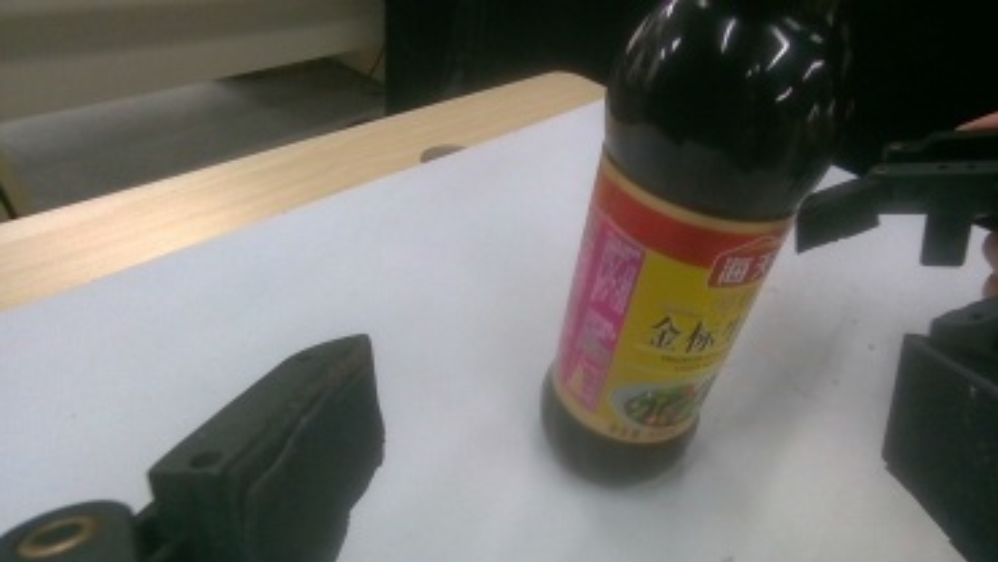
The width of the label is 0.054 m.
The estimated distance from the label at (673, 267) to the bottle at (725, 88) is 0.049 m.
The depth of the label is 0.164 m.
